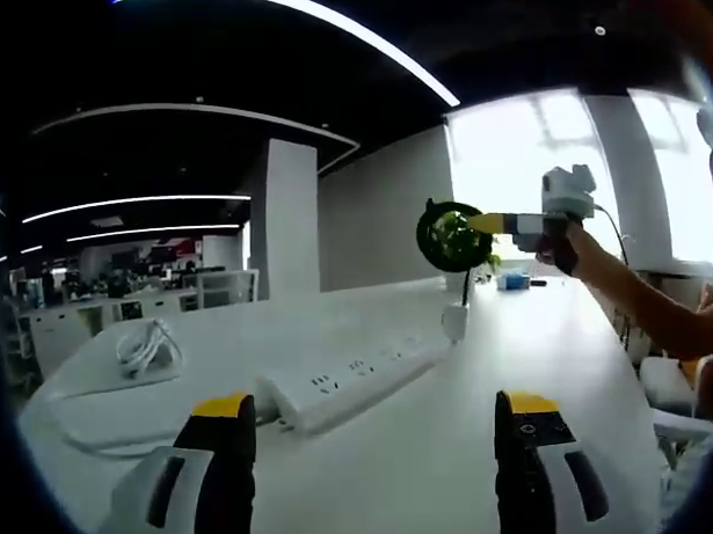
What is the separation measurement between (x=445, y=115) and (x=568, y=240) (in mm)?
2786

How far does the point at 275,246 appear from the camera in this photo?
2.48 m

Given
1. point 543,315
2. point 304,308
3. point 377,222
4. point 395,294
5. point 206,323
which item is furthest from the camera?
point 377,222

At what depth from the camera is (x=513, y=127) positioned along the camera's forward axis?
178.3 cm

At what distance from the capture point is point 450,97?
1863mm

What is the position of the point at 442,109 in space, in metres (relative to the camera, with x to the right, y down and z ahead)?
(0.964, -1.864, 2.307)

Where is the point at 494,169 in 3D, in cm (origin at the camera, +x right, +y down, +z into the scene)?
(133.7, -98.5, 200.3)

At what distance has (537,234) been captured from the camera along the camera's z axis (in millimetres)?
224

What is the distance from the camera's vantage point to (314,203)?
2.79 meters

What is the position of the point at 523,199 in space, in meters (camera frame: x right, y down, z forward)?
(1.520, -0.649, 1.816)

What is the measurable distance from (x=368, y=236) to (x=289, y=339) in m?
2.74

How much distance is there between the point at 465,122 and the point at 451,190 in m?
0.86

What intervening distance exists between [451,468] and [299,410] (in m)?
0.12

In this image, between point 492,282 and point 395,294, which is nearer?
point 395,294

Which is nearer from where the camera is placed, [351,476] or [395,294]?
[351,476]

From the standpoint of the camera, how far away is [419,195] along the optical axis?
2558mm

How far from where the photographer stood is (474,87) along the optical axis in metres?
1.81

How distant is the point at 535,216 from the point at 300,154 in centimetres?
290.7

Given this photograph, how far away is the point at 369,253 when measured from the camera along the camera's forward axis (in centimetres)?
307.9

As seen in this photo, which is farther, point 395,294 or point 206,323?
point 395,294

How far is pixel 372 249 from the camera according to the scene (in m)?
3.03

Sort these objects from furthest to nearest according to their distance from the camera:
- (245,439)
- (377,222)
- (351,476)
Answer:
(377,222) > (351,476) > (245,439)

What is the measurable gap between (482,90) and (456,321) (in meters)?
2.73
